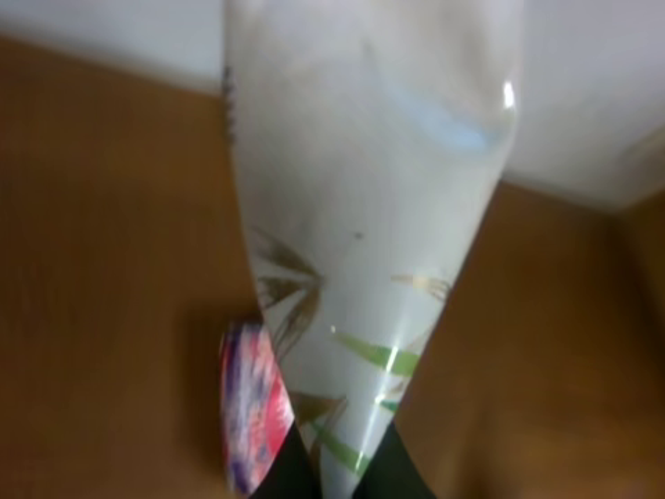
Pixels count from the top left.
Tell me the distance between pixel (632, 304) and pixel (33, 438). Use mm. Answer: 958 millimetres
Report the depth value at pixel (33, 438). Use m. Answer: 0.325 metres
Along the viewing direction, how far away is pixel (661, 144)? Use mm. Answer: 743 millimetres
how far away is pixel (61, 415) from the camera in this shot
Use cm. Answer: 33.9 centimetres
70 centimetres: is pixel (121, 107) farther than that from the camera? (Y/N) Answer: N
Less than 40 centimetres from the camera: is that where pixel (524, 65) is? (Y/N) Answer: N
